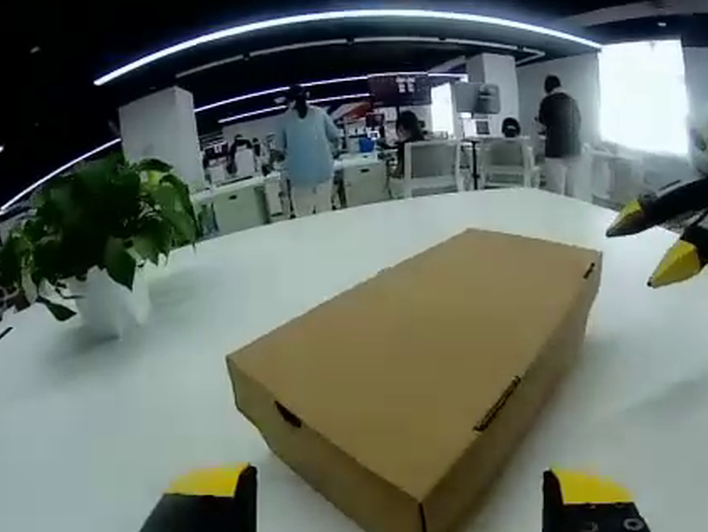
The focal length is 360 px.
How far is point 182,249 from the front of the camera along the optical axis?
992 millimetres

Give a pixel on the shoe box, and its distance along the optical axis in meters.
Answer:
(418, 376), 0.164 meters

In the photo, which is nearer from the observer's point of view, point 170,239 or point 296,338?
point 296,338

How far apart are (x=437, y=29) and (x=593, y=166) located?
2812 millimetres

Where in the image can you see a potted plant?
(101, 232)

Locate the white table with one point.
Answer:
[49,458]

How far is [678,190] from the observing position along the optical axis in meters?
0.221

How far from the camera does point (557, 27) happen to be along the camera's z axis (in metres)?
3.313

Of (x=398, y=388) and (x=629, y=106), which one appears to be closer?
(x=398, y=388)

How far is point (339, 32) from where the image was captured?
4.116m

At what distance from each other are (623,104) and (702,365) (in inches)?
196.55

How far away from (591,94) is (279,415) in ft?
18.451

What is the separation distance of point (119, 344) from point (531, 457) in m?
0.565

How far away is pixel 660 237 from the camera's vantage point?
551 millimetres

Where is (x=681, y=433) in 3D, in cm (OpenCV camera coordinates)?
(24.6, 12.0, 15.7)

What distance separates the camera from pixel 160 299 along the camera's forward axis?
0.618m

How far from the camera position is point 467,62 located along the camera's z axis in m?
5.280

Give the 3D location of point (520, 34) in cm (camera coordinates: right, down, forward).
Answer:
(221.8, -346.0, 389.7)

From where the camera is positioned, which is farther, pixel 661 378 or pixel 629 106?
pixel 629 106

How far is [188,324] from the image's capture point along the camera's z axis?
48.9cm
